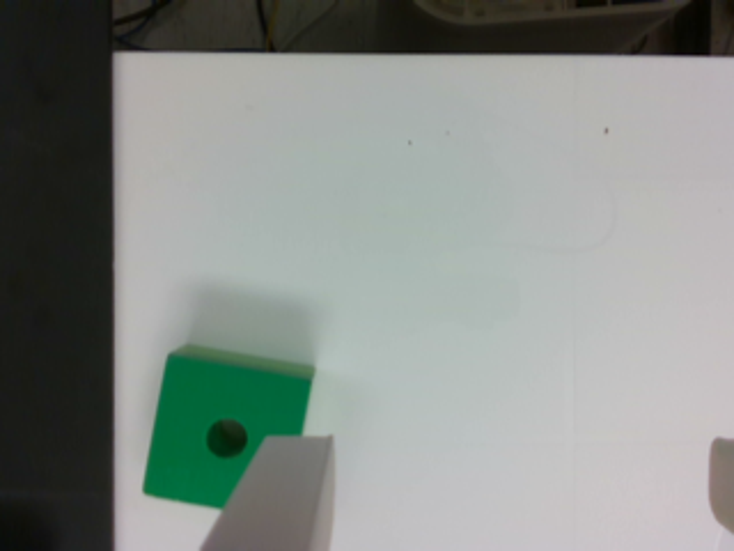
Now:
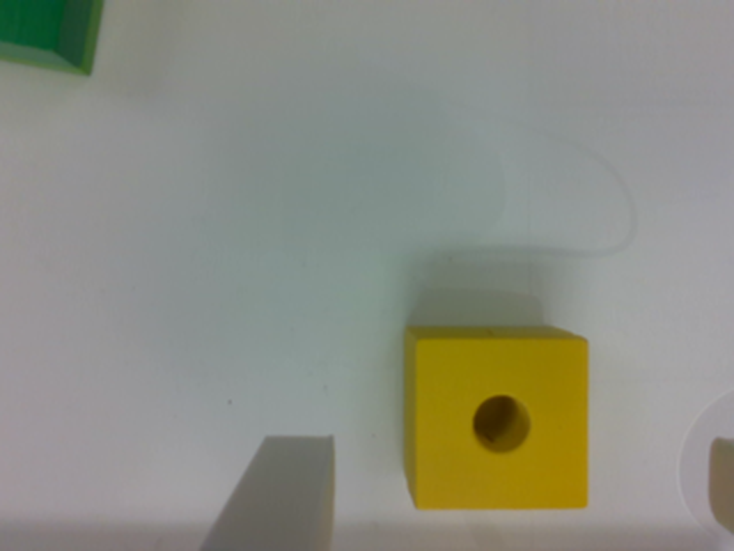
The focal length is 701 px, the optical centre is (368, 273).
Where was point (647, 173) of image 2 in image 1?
out of view
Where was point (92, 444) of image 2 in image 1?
out of view
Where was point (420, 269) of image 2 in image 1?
out of view
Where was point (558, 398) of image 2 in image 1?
out of view
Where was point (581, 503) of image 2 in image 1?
out of view
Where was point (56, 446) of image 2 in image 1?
out of view
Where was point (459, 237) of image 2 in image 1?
out of view
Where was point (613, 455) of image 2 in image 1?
out of view
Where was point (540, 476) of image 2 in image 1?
out of view
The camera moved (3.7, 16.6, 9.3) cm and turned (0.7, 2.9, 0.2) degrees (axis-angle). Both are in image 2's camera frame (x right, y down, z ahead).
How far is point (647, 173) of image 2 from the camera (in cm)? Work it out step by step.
In image 1: out of view, so can't triangulate
Depth ≈ 23.3 cm
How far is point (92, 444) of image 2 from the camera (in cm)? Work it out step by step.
In image 1: out of view, so can't triangulate
Depth ≈ 22.5 cm
